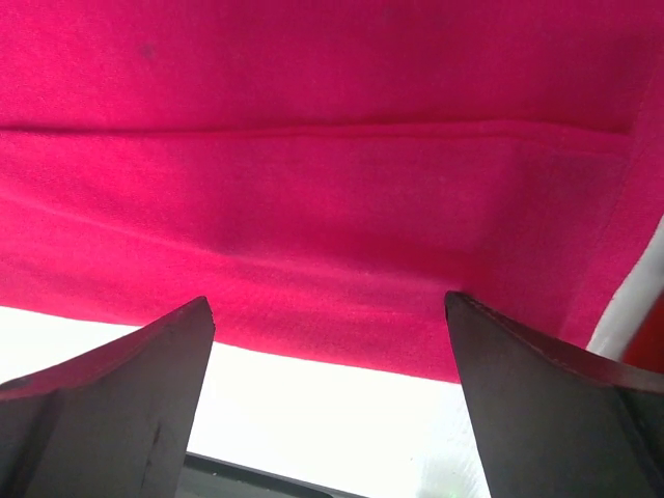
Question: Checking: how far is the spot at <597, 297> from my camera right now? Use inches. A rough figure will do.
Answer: 5

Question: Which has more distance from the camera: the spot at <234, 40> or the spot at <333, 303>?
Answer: spot at <333, 303>

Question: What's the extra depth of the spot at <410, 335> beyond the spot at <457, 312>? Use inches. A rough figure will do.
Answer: 1

